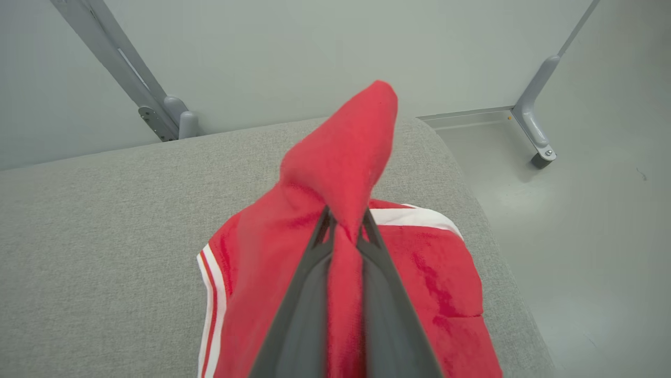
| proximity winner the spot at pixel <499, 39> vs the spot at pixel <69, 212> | The spot at pixel <69, 212> |
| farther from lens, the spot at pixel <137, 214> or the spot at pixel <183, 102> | The spot at pixel <183, 102> |
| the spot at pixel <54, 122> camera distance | 0.539 metres |
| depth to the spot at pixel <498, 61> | 0.600 metres |
